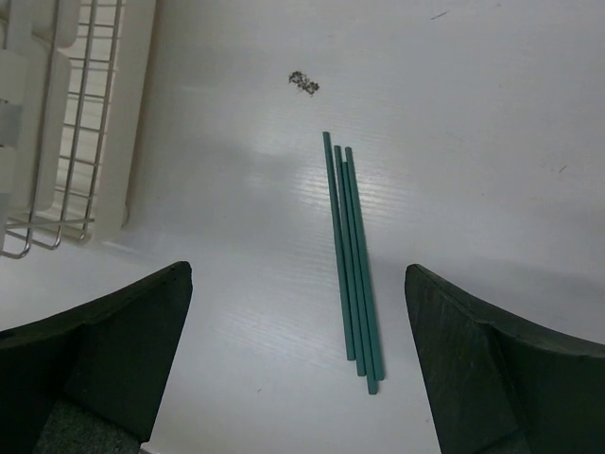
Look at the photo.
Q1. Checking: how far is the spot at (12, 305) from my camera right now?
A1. It's 0.444 m away.

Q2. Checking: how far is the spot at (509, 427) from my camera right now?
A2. It's 0.071 m away.

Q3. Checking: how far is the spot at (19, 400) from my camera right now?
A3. It's 0.063 m away.

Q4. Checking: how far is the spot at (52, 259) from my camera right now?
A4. It's 0.419 m away.

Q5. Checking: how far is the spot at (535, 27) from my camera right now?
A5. It's 0.254 m away.

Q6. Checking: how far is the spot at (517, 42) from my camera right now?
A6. It's 0.258 m away.

